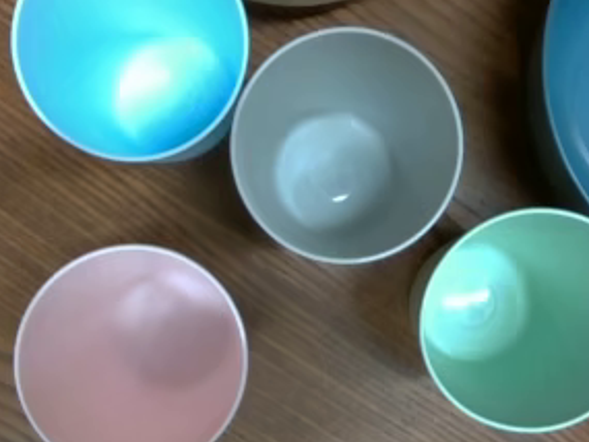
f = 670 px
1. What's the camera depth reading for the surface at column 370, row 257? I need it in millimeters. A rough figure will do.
222mm
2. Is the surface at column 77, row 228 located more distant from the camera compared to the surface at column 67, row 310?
yes
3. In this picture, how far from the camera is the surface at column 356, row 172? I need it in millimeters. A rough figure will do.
305mm
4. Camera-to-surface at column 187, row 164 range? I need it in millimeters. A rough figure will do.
308mm
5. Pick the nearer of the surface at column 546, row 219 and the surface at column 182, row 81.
the surface at column 546, row 219
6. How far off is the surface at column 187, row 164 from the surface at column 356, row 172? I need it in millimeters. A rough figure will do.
76mm
